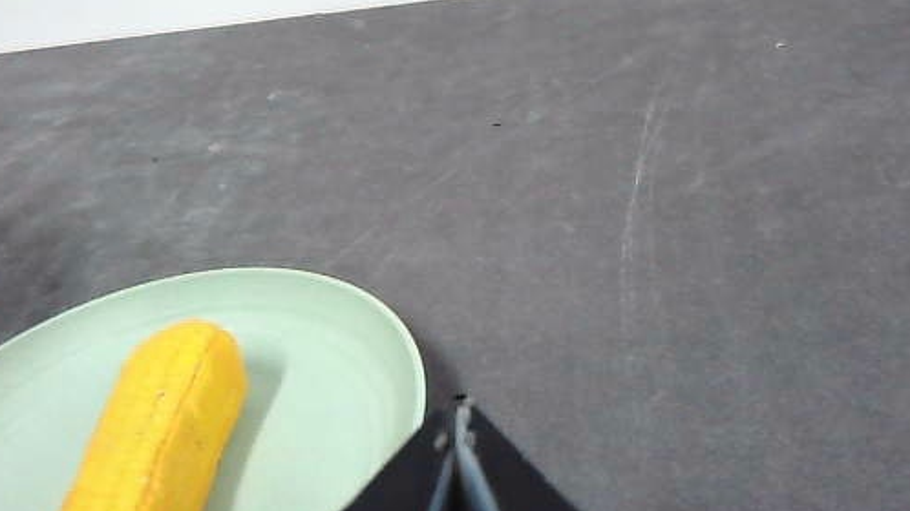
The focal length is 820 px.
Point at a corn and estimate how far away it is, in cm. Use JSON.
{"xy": [136, 500], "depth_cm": 24.2}
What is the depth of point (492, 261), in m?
0.39
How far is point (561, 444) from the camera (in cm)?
28.8
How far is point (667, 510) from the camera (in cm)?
25.9
